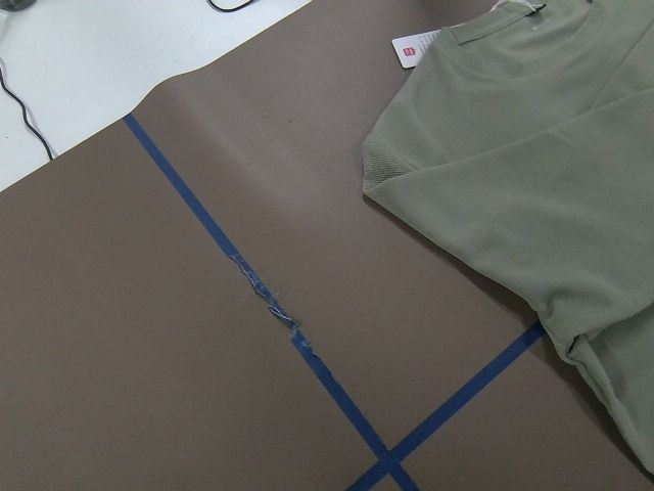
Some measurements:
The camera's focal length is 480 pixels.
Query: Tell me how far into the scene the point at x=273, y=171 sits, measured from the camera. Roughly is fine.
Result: 44 centimetres.
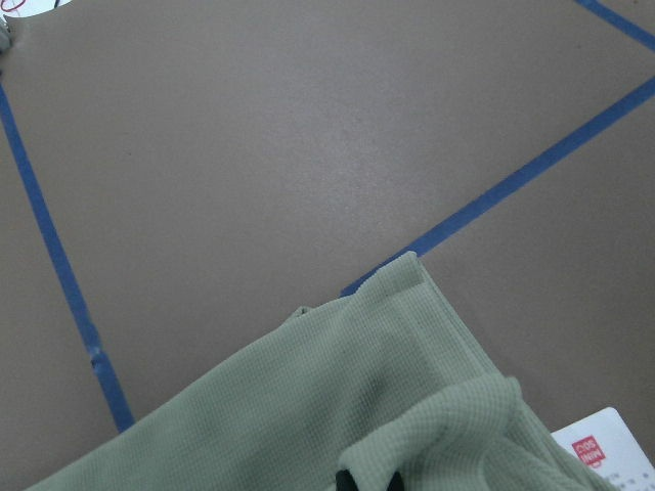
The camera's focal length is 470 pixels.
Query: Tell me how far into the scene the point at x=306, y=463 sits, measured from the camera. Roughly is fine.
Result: 23 centimetres.
